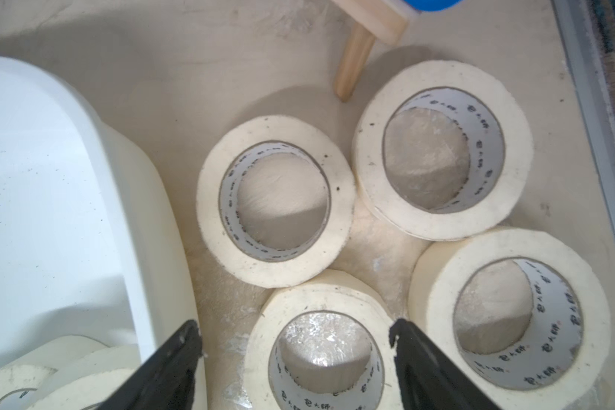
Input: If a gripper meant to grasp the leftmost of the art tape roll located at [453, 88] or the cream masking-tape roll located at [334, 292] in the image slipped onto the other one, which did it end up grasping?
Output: the art tape roll
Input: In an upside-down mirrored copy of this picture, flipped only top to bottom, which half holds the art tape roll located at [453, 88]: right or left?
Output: right
